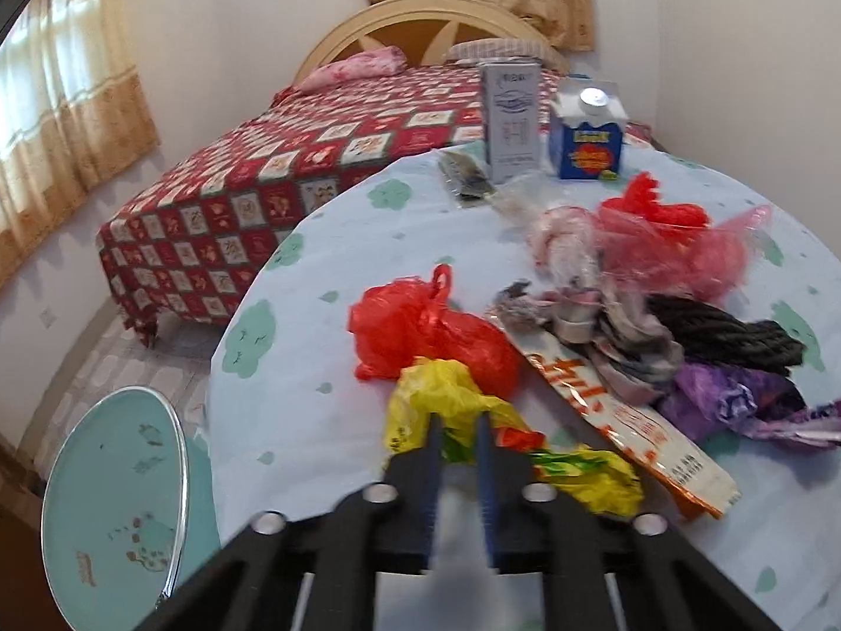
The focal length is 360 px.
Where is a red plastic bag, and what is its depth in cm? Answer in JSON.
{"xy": [422, 324], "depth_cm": 16.7}
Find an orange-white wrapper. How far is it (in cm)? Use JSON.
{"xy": [627, 424], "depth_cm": 13.2}
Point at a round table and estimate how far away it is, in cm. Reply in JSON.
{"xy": [315, 413], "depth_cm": 17.3}
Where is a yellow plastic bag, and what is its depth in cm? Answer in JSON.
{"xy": [439, 394], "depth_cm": 12.5}
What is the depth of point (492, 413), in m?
0.126
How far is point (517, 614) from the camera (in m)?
0.099
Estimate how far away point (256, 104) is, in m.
2.153
